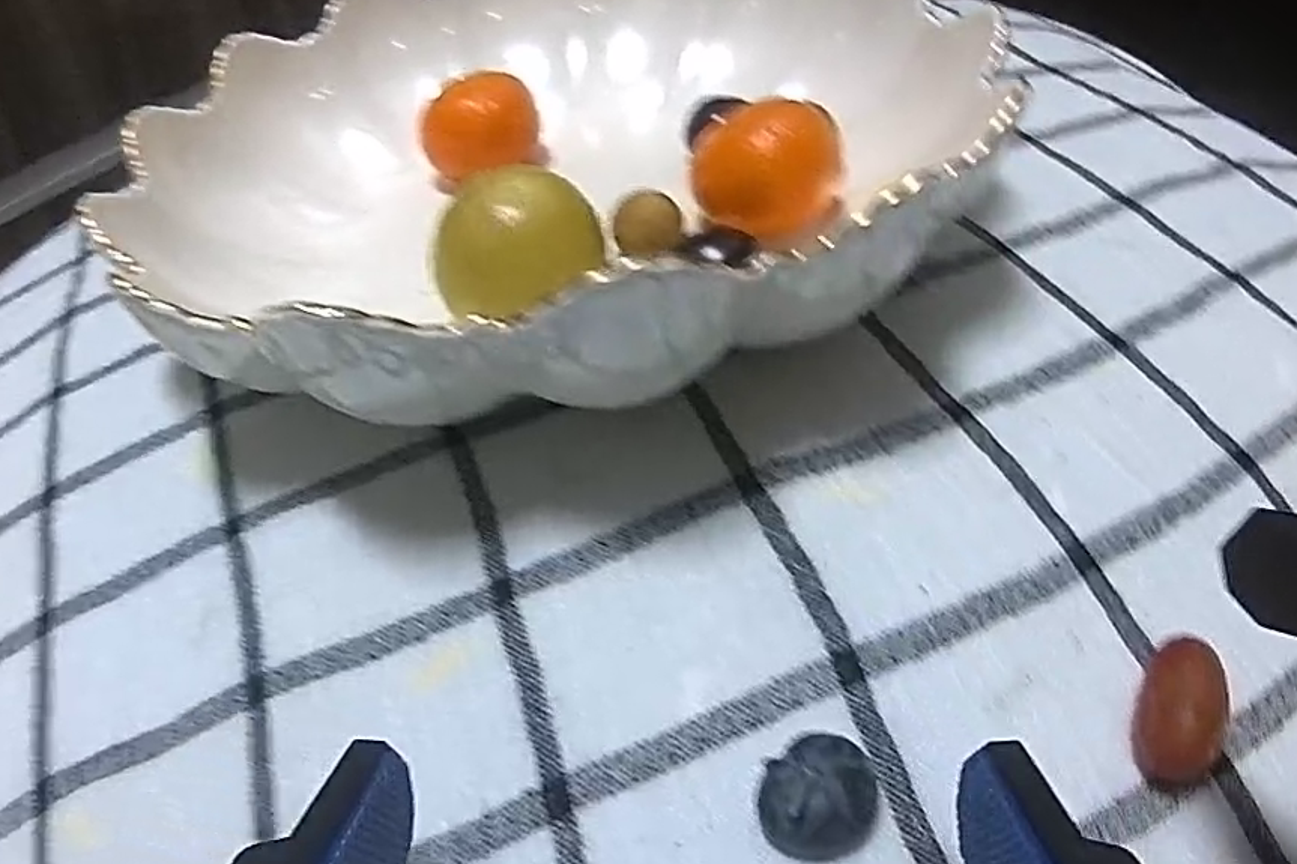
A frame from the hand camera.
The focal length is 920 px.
[request] In pixel coordinates, is x of the dark blueberry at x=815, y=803 minus x of the green fruit at x=514, y=233 negative or positive?
(a) negative (b) positive
[reply] (b)
[request] Assuming the green fruit at x=514, y=233 and the dark blueberry were identical in real size, which would cover more pixels, the dark blueberry or the green fruit at x=514, y=233?
(a) the dark blueberry (b) the green fruit
[reply] (a)
[request] Would shifting the dark blueberry a little to the left in the picture bring it closer to the green fruit at x=514, y=233 there?
(a) no (b) yes
[reply] (b)
[request] Suppose you list the objects from nearest to farthest relative to the camera. Is the dark blueberry listed later than the green fruit at x=514, y=233?
(a) no (b) yes
[reply] (a)
